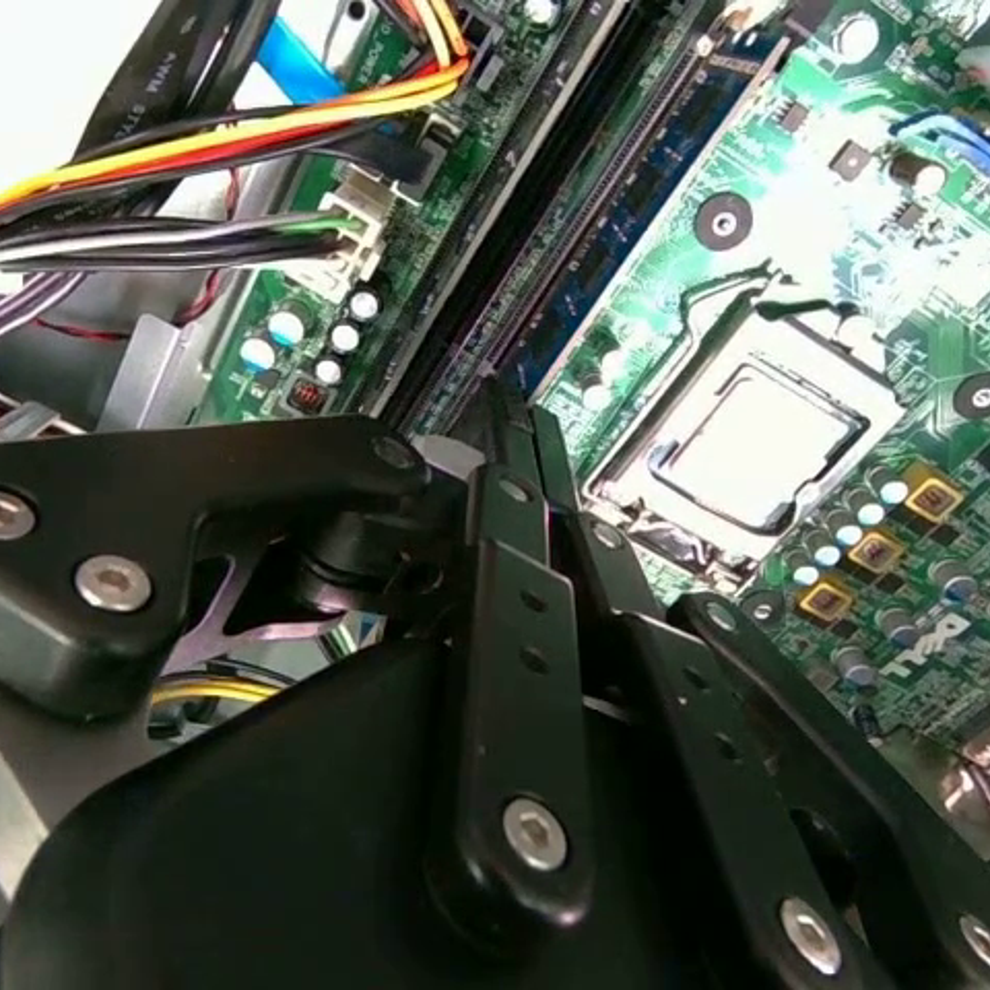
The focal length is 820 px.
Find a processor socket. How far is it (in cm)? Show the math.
Pixel: (745, 442)
Edge pixels: (694, 541), (827, 304)
Size in pixels = sqrt((827 - 694)**2 + (541 - 304)**2) = 272 px
True size ~ 6.4 cm
Distance from the camera = focal length * true size / size in pixels = 820 * 6.4 / 272 = 19.3 cm
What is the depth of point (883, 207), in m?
0.165
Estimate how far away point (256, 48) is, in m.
0.120
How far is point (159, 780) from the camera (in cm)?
6.2
